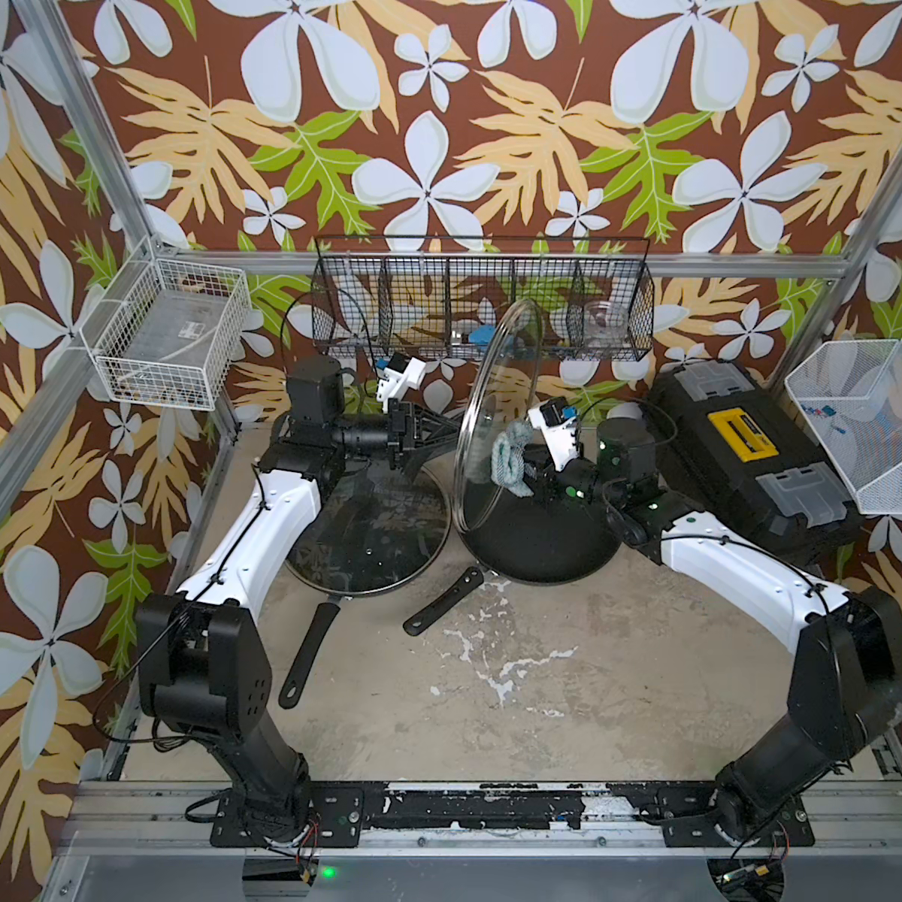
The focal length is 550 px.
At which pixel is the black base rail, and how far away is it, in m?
(687, 813), 0.755 m
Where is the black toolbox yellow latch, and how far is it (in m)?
(770, 475), 0.904 m
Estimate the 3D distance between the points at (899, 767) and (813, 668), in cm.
59.7
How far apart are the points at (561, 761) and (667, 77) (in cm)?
97.4
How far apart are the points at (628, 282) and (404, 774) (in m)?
0.868
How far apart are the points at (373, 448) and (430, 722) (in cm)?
44.3
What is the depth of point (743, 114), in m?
0.792
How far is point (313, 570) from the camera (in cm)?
105.8
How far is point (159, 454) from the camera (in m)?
0.995
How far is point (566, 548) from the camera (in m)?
0.986
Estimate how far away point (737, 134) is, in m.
0.811
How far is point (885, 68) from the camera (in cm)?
75.1
